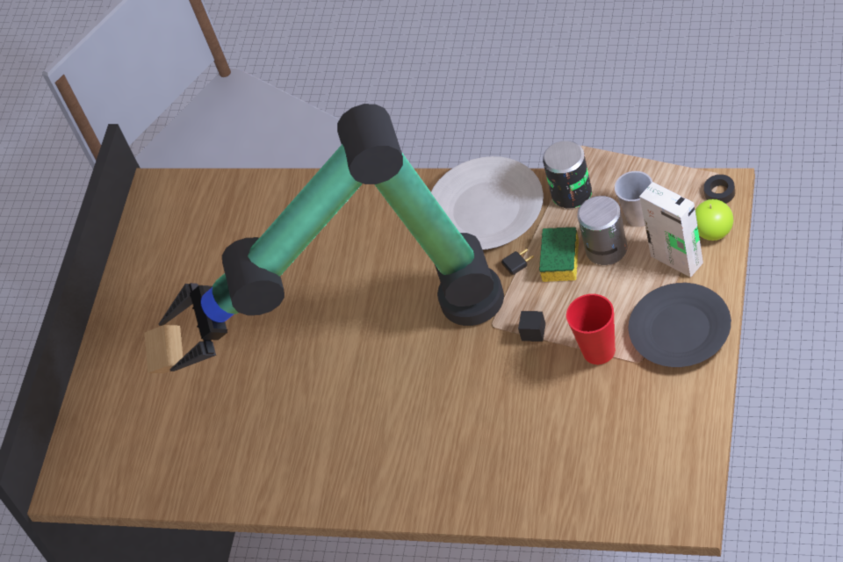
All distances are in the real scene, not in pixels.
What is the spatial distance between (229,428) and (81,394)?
0.988 feet

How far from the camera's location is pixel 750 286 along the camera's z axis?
4.475 metres

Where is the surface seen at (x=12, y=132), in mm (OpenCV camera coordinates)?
(-1090, -397, 5259)

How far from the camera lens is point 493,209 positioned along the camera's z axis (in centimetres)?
356.8

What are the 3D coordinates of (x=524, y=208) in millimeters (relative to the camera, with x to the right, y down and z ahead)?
(186, -130, 3549)

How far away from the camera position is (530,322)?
335.9 centimetres

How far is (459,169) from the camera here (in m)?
3.621

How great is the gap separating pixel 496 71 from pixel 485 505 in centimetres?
202.7

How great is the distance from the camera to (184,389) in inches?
136.92

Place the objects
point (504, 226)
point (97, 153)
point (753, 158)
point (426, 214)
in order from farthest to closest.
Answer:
point (753, 158), point (97, 153), point (504, 226), point (426, 214)

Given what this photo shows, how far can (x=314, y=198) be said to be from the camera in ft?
10.163

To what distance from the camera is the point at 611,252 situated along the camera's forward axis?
134.33 inches

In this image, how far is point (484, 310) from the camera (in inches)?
133.86

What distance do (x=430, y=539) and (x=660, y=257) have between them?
641mm

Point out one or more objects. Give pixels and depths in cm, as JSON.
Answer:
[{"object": "charger", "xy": [515, 262], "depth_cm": 347.0}]

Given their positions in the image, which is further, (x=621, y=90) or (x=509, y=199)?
(x=621, y=90)

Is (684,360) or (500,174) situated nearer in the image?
(684,360)

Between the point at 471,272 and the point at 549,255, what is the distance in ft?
0.595
